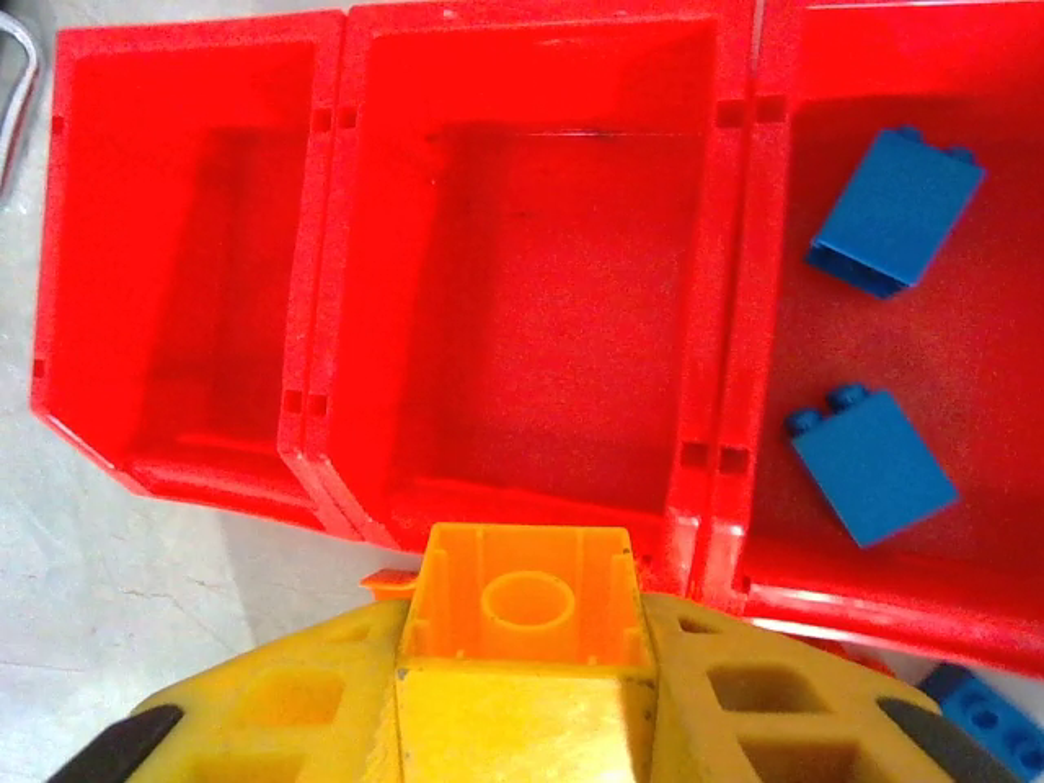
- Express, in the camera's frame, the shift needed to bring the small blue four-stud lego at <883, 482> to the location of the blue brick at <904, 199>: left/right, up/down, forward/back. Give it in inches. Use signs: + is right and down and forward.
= [0.2, -3.3, -0.1]
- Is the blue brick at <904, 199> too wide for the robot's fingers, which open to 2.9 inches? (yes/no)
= No
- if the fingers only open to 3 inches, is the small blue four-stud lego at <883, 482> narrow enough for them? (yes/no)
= Yes
